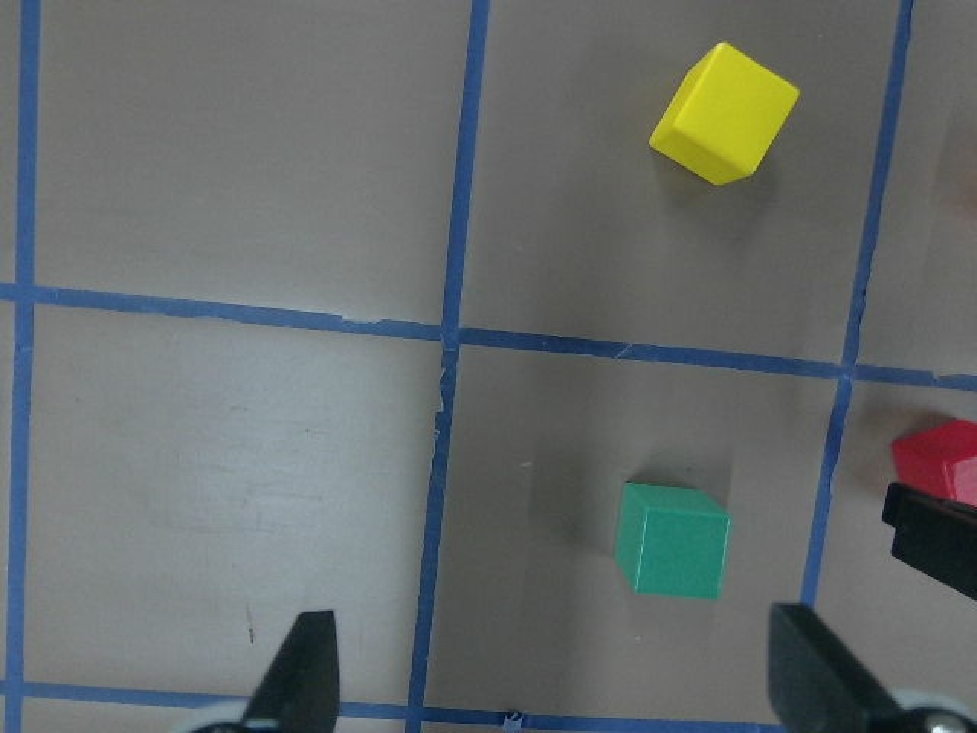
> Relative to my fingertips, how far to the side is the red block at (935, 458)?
Right 24.1 centimeters
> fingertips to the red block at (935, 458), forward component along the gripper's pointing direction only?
24.2 centimeters
